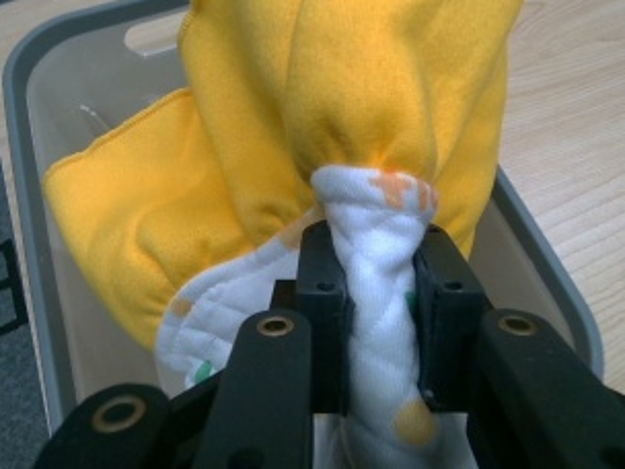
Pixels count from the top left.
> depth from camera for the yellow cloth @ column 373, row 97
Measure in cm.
7.1 centimeters.
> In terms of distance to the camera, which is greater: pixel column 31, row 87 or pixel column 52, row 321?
Pixel column 31, row 87.
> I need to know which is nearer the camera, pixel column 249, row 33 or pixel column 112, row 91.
Pixel column 249, row 33.
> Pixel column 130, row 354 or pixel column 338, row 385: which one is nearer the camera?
Pixel column 338, row 385.
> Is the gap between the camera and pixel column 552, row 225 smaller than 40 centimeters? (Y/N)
Y.
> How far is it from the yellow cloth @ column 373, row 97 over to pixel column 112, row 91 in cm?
25.1 centimeters.
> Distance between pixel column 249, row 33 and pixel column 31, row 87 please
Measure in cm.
19.4 centimeters.
